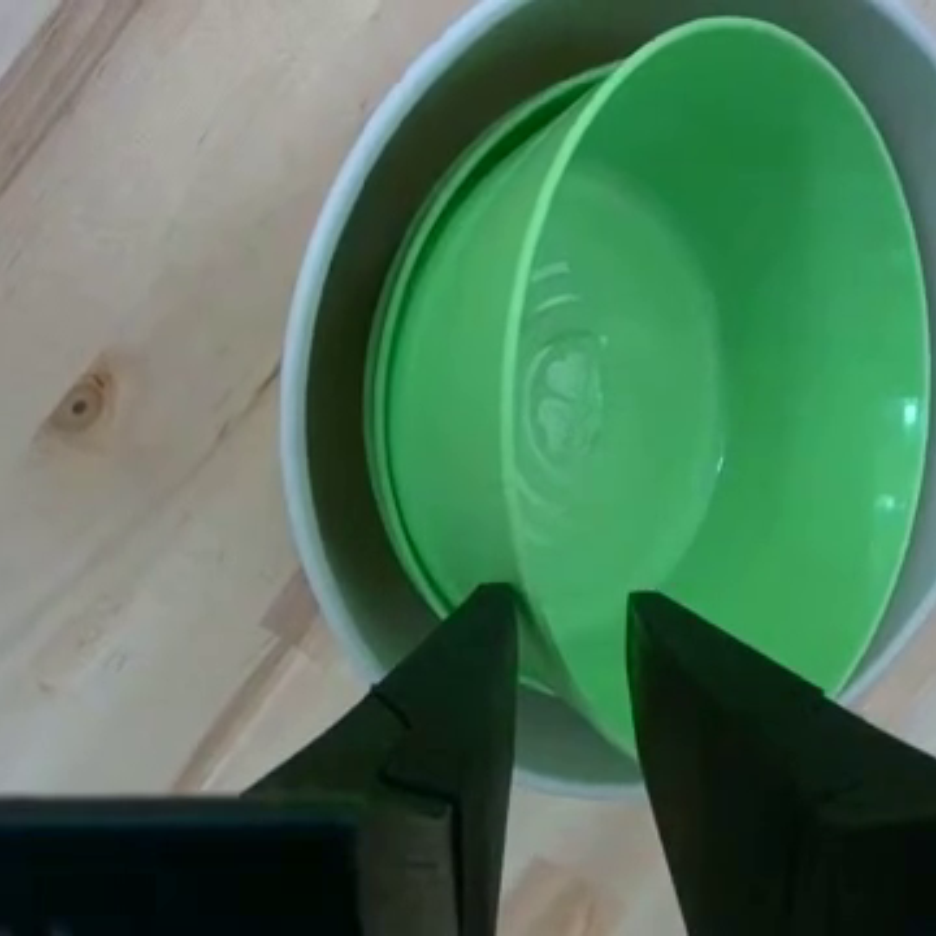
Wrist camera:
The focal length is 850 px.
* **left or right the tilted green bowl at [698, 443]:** right
